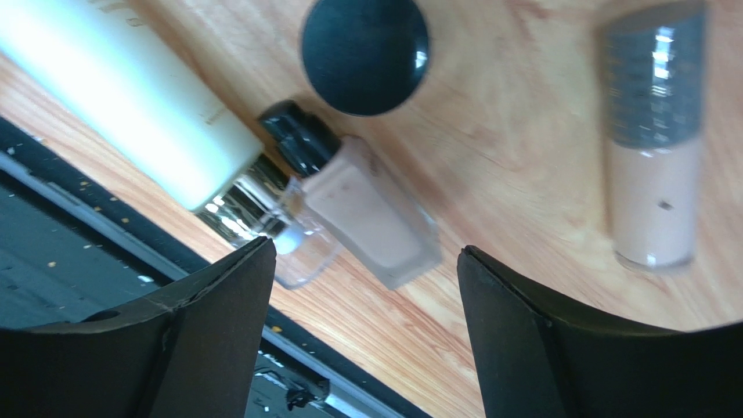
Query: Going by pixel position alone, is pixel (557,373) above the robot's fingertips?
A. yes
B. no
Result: B
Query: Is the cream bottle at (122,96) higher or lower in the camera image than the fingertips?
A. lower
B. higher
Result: B
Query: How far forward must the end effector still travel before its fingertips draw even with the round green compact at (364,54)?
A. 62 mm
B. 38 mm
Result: B
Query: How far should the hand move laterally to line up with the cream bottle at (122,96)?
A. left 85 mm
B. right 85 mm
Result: A
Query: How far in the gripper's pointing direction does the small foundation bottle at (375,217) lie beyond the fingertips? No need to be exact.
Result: 20 mm
